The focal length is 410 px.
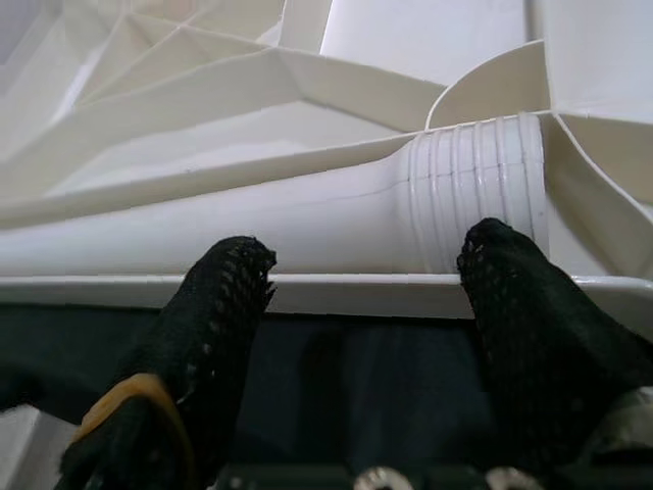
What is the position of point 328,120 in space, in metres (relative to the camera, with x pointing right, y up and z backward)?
(0.000, 0.066, -0.224)

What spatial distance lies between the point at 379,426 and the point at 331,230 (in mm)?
75

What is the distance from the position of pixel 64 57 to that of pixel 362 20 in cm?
32.8

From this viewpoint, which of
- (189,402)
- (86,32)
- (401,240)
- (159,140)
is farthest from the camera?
(86,32)

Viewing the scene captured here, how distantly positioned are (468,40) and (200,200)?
15.6cm

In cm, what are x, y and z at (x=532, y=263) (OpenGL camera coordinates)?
(3.8, -0.4, -7.7)

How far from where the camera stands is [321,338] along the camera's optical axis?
175 millimetres

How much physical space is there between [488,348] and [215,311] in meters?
0.056

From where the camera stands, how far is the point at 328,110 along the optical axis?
22.8 cm

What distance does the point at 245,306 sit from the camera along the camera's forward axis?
81 mm

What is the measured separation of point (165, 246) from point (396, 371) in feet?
0.335

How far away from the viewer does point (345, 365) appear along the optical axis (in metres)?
0.165

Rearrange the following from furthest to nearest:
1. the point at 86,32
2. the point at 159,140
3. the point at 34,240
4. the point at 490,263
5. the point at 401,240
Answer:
1. the point at 86,32
2. the point at 159,140
3. the point at 34,240
4. the point at 401,240
5. the point at 490,263

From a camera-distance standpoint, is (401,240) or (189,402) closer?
(189,402)

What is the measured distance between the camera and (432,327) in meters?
0.157

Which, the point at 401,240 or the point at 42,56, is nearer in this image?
the point at 401,240

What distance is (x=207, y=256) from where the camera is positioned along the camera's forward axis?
0.282 ft

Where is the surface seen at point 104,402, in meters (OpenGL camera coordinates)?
(-0.031, -0.022, -0.056)

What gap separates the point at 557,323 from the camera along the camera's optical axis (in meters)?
0.064

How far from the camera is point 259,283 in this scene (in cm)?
9.4

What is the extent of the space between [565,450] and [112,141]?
33.0 centimetres

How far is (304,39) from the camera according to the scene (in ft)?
0.797
